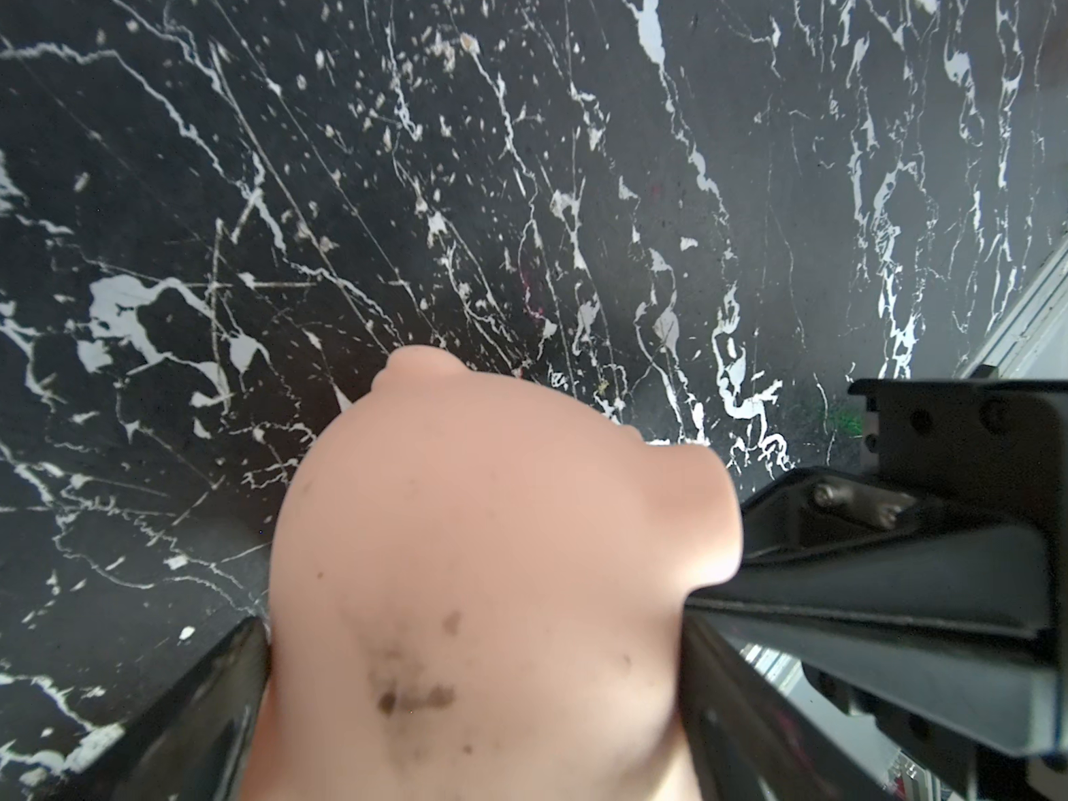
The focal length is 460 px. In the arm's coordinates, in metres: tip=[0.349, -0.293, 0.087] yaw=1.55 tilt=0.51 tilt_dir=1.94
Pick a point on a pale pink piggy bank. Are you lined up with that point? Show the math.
Pale pink piggy bank: pixel (495, 544)
Where the gripper would land: (474, 643)
Offset right in the picture ≈ -0.002 m
Offset up in the picture ≈ 0.030 m
Picture right, in the arm's axes = (cos(yaw), sin(yaw)) = (cos(1.55), sin(1.55)) = (0.021, 1.000)
Picture up, in the arm's axes = (-sin(yaw), cos(yaw)) = (-1.000, 0.021)
Move = offset right × picture right + offset up × picture up = -0.002 × (0.021, 1.000) + 0.030 × (-1.000, 0.021) = (-0.030, -0.001) m
Goal = tip + move = (0.349, -0.293) + (-0.030, -0.001) = (0.319, -0.294) m
Length of the move = √((-0.030)² + (-0.001)²) = 0.030 m
Lined up (within 0.02 m)? 0.030 ≥ 0.02, so no
